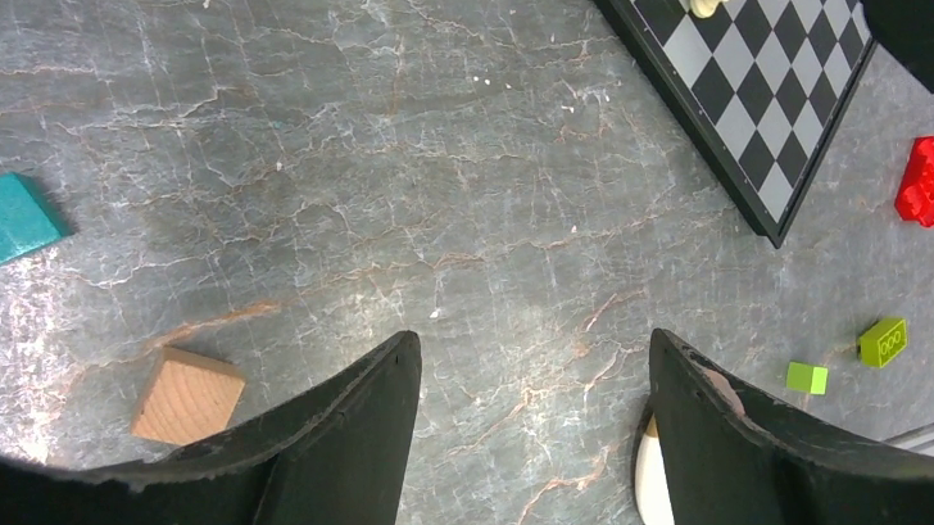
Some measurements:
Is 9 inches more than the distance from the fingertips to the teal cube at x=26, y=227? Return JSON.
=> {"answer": true}
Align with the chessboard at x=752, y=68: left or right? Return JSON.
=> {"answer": "right"}
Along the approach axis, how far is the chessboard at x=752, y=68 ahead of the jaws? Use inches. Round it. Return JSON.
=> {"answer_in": 12}
